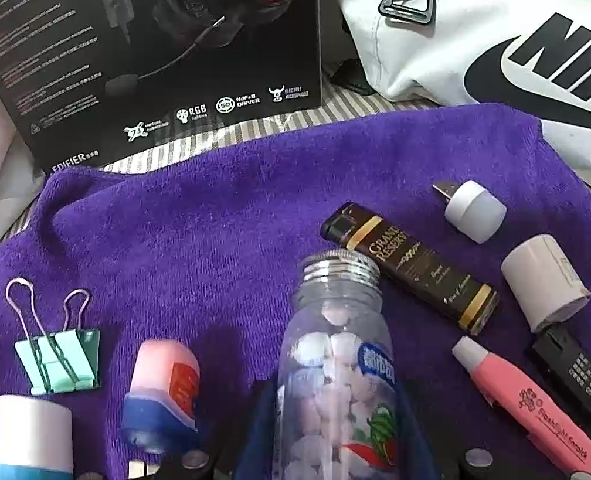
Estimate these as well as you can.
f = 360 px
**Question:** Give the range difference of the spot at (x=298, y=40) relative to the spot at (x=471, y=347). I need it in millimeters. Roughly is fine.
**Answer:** 88

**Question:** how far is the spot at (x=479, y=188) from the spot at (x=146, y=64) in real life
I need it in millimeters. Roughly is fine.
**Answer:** 196

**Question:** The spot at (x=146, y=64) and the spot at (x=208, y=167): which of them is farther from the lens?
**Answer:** spot at (x=146, y=64)

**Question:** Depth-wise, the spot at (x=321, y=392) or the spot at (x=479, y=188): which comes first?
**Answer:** spot at (x=321, y=392)

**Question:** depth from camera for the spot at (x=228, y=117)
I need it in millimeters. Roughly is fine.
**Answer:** 235

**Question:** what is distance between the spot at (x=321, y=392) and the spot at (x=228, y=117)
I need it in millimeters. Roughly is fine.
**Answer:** 200

